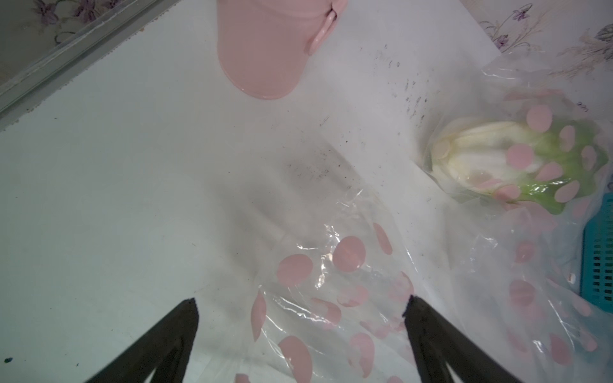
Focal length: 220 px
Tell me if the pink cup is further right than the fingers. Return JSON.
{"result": false}
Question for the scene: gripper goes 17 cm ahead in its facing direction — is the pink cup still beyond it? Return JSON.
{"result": false}
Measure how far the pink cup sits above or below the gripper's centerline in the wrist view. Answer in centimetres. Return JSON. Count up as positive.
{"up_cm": 11.1}
